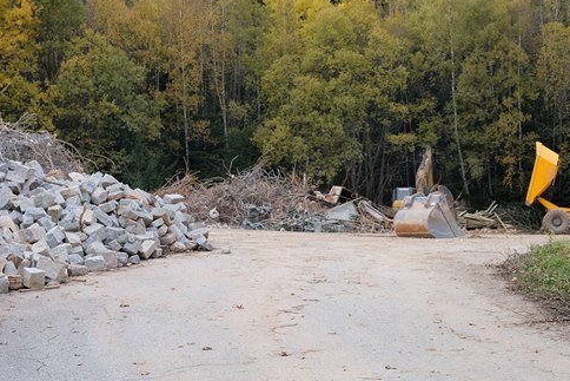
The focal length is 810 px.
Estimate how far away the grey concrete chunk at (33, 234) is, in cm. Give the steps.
Opposite edges: (23, 238), (44, 230)
Physical size ≈ 33.0 cm
Size in the image = sqrt((44 - 23)^2 + (238 - 230)^2) = 22 px
Depth = focal length * physical size / size in the image = 810 * 33.0 / 22 = 1215.0 cm
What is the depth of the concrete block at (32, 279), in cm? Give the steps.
Opposite edges: (21, 277), (45, 277)
Physical size ≈ 29.1 cm
Size in the image = 45 - 21 = 24 px
Depth = focal length * physical size / size in the image = 810 * 29.1 / 24 = 982.1 cm
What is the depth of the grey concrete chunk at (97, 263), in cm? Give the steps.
Opposite edges: (84, 263), (107, 263)
Physical size ≈ 33.4 cm
Size in the image = 107 - 84 = 23 px
Depth = focal length * physical size / size in the image = 810 * 33.4 / 23 = 1176.3 cm
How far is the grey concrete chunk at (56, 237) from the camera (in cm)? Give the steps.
Opposite edges: (46, 240), (64, 231)
Physical size ≈ 28.7 cm
Size in the image = sqrt((64 - 46)^2 + (240 - 231)^2) = 20 px
Depth = focal length * physical size / size in the image = 810 * 28.7 / 20 = 1162.3 cm
